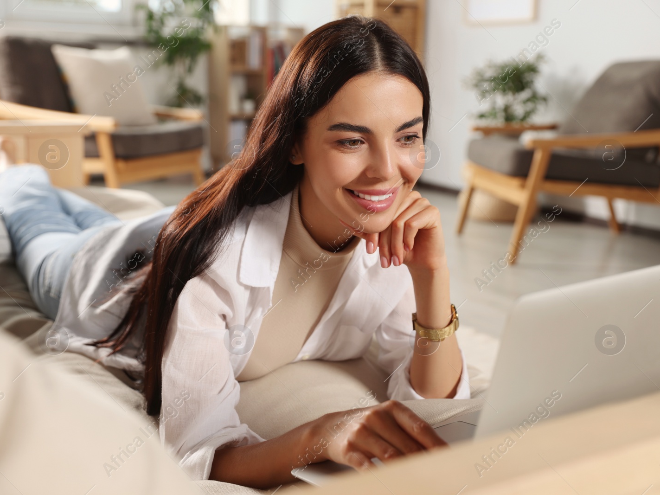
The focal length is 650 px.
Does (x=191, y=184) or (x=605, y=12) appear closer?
(x=605, y=12)

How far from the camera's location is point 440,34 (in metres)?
4.81

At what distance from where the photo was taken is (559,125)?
12.6 feet

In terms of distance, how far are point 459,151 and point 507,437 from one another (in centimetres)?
451

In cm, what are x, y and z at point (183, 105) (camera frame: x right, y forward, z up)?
(-113, 503, 110)

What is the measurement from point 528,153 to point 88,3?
3.55m

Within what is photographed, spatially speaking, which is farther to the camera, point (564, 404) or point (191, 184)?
point (191, 184)

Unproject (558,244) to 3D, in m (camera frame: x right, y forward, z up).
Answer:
(1.23, 3.48, 0.02)

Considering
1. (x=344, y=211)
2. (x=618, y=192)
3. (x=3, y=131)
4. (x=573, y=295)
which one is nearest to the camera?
(x=573, y=295)

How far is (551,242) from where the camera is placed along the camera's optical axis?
3537mm

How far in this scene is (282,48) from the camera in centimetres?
522

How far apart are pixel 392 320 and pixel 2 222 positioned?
1.06 m

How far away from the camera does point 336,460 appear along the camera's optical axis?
0.69 meters

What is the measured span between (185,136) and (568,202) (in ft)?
7.92

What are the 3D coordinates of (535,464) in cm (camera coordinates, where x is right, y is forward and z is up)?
(12, 37, -13)

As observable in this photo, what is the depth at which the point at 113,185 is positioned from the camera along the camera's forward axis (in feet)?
11.3

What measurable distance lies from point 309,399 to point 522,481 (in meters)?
0.71

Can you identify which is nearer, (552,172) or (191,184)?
(552,172)

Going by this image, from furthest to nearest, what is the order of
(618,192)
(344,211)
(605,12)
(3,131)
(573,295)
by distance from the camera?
(605,12) > (618,192) > (3,131) > (344,211) > (573,295)

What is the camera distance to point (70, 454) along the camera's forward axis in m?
0.30

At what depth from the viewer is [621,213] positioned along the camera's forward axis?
12.6 ft

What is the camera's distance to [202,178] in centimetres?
412

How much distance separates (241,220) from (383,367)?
17.7 inches
